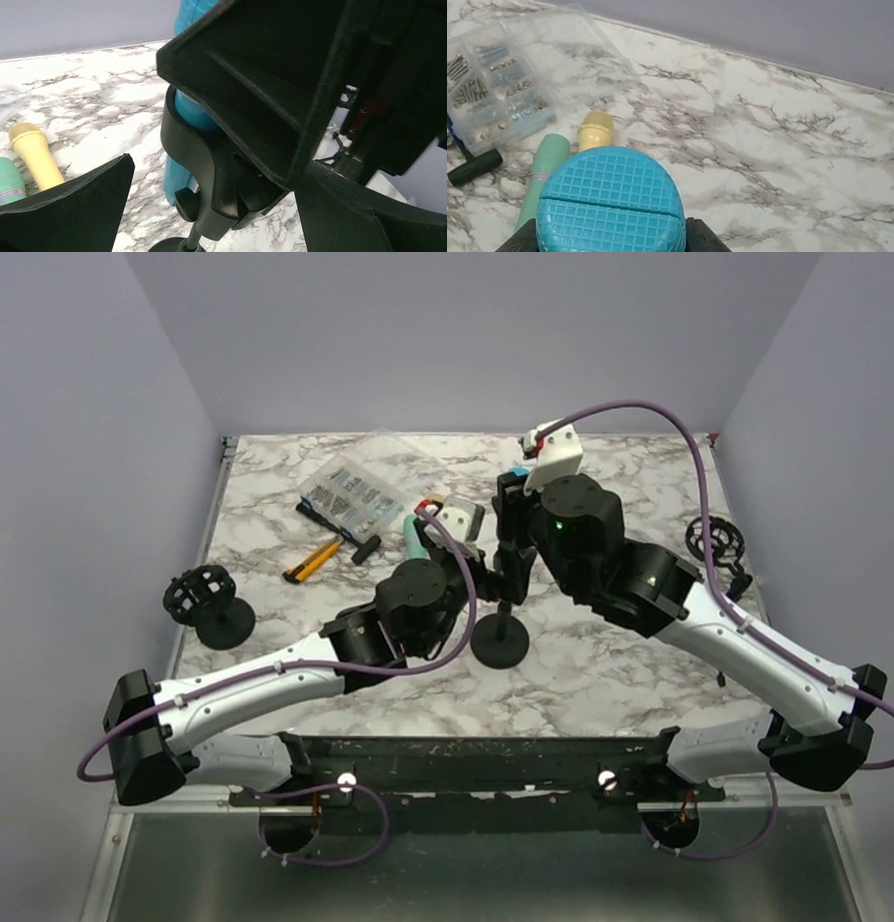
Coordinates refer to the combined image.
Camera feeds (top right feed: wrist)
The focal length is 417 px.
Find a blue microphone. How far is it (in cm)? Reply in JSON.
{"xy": [609, 230], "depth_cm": 10.9}
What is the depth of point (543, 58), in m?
0.66
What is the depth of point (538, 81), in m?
0.64
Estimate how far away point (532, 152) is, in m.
0.58
